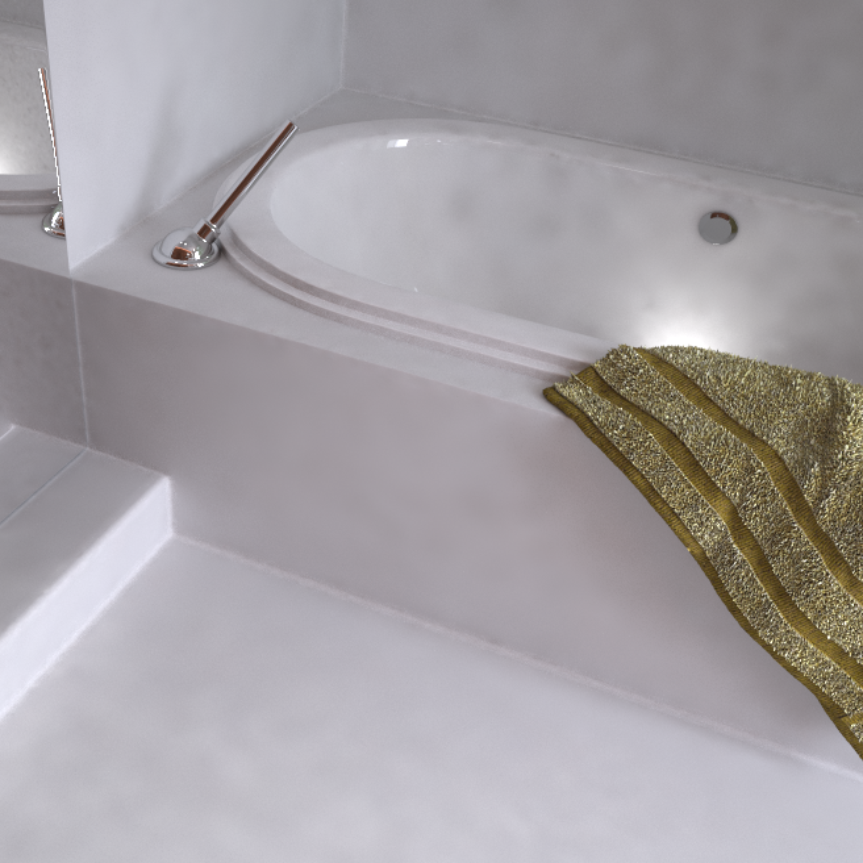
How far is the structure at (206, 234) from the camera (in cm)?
188.4
